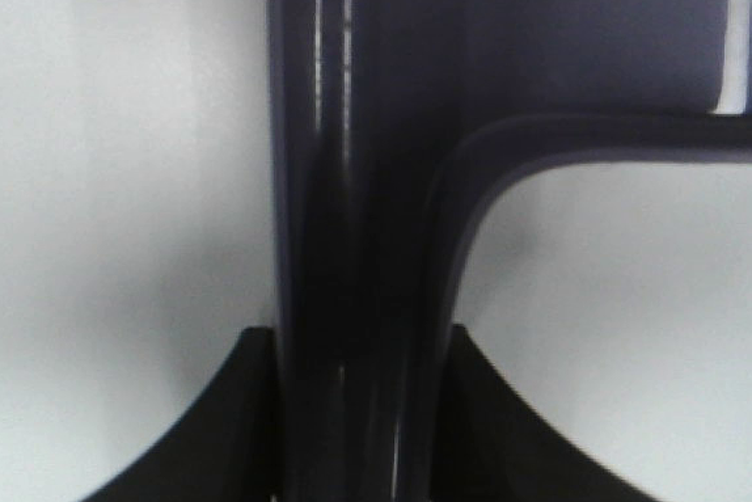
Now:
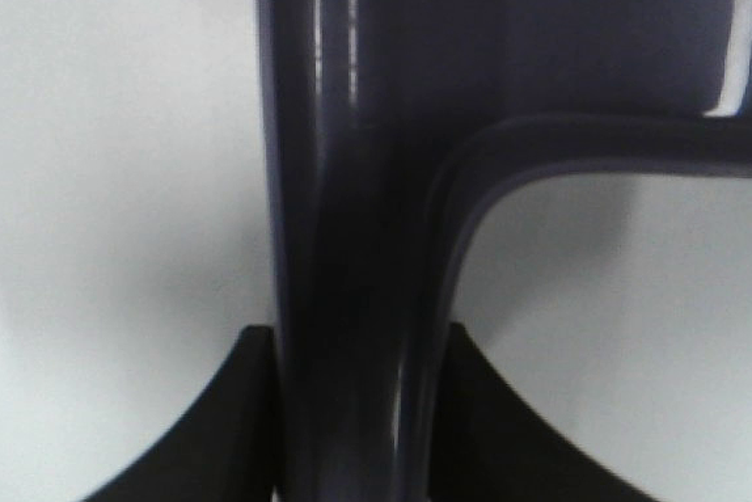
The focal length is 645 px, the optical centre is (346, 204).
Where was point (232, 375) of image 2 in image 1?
on the gripper
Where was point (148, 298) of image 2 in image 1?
hidden
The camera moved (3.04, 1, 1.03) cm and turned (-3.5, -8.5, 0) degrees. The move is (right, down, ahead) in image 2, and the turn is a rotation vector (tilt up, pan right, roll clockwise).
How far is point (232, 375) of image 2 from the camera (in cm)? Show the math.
Same point in image 1: it moves with the camera, so can't triangulate
Estimated depth ≈ 9.7 cm
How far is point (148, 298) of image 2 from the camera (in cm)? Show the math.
Same point in image 1: hidden, so can't triangulate
Estimated depth ≈ 11.8 cm
